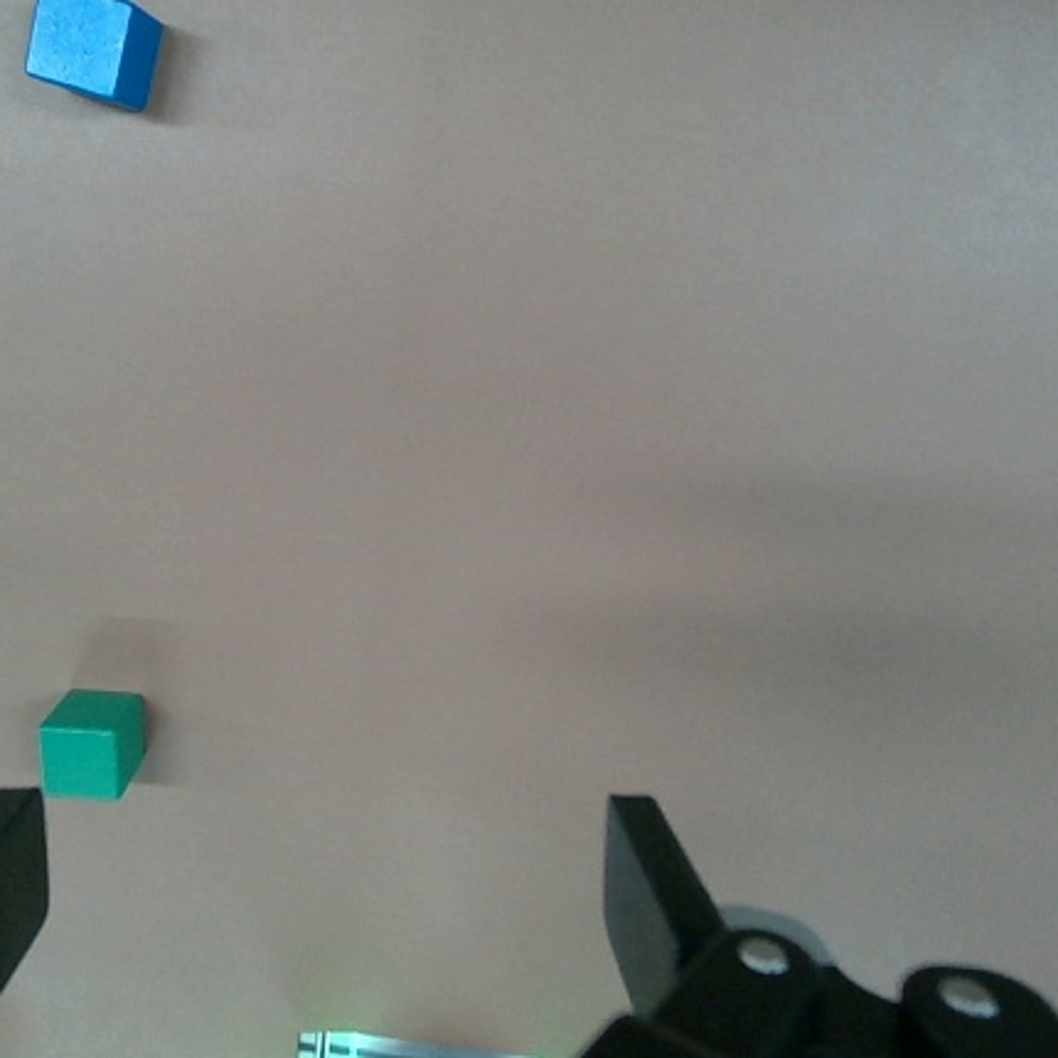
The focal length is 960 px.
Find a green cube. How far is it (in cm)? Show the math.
Pixel: (94, 731)
Edge pixels: (92, 692), (92, 798)
Size in pixels = 798 - 692 = 106 px
Real size ~ 6.5 cm
Depth = focal length * real size / size in pixels = 960 * 6.5 / 106 = 58.9 cm
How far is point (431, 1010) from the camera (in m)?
0.671
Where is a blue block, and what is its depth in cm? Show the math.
Pixel: (94, 43)
Edge pixels: (34, 26), (154, 63)
Size in pixels = sqrt((154 - 34)**2 + (63 - 26)**2) = 126 px
Real size ~ 6.2 cm
Depth = focal length * real size / size in pixels = 960 * 6.2 / 126 = 47.2 cm
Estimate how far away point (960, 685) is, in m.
0.588
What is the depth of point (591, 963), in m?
0.653
